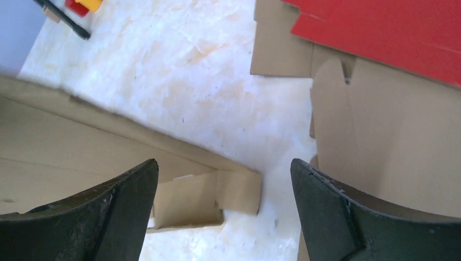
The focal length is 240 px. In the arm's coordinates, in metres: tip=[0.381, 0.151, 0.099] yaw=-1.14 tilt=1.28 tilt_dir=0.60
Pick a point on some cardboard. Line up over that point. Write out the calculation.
Cardboard: pixel (388, 125)
Spot straight below the gripper: (267, 182)
Gap right in the picture: about 0.101 m
Gap up in the picture: about 0.033 m
Picture right, in the arm's axes = (cos(yaw), sin(yaw)) = (cos(-1.14), sin(-1.14)) = (0.418, -0.909)
Picture up, in the arm's axes = (-sin(yaw), cos(yaw)) = (0.909, 0.418)
Move = gap right * picture right + gap up * picture up = 0.101 * (0.418, -0.909) + 0.033 * (0.909, 0.418) = (0.072, -0.078) m
Goal = tip + move = (0.381, 0.151) + (0.072, -0.078) = (0.453, 0.073) m
Length of the move = sqrt(0.072^2 + (-0.078)^2) = 0.106 m
Lined up before moving (within 0.02 m)? 0.106 >= 0.02, so no
